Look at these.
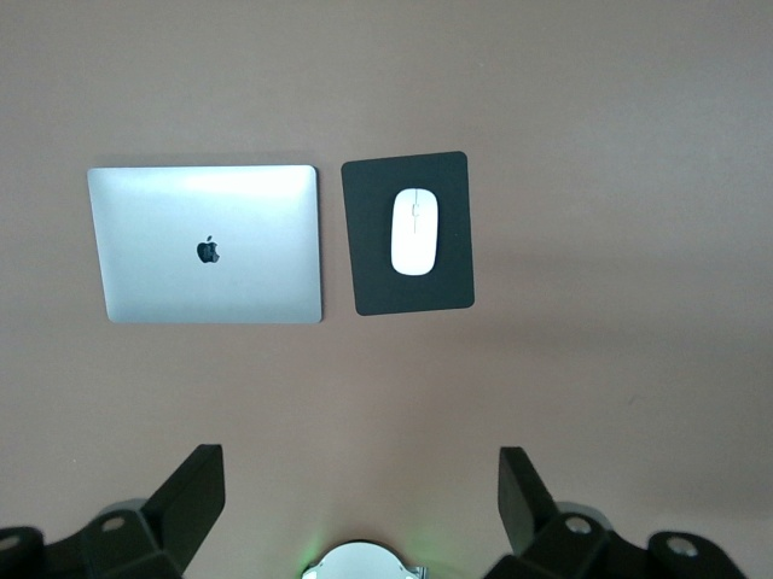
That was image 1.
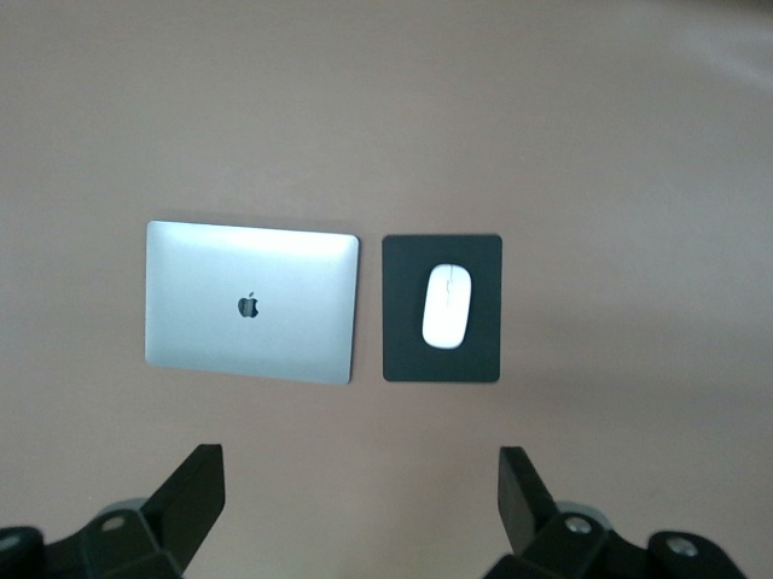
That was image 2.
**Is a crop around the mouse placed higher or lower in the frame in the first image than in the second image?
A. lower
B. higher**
B.

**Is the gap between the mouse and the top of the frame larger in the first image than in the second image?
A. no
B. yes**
A.

